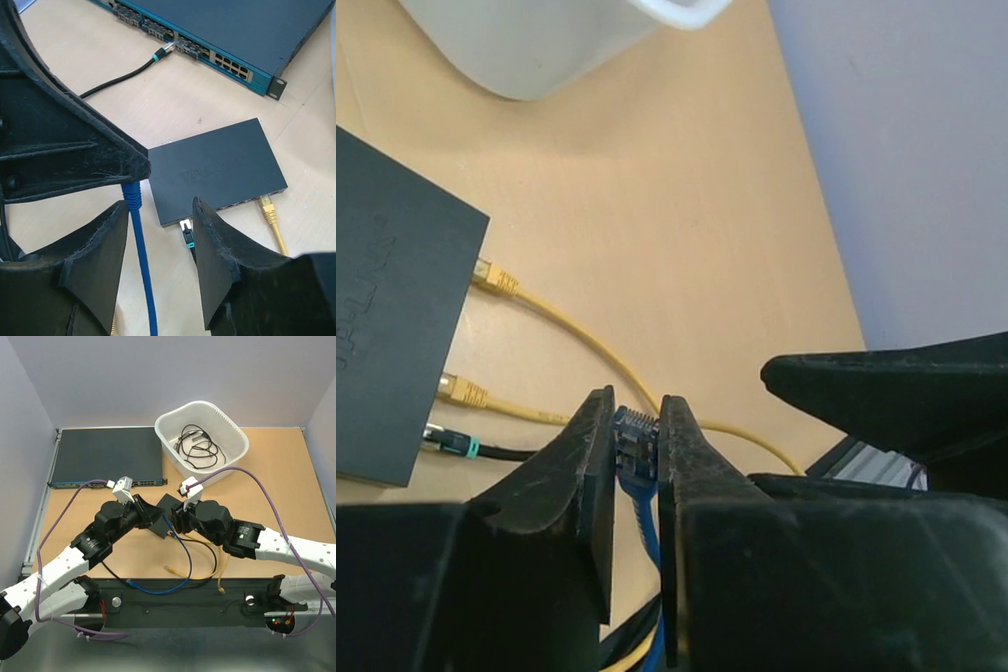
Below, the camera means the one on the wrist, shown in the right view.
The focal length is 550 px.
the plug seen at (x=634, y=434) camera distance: 0.14 metres.
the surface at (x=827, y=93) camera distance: 0.75 metres.
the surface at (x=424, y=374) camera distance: 0.27 metres.
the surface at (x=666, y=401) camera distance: 0.14 metres.
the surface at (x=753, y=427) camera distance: 0.51 metres.
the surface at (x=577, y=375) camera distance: 0.37 metres.
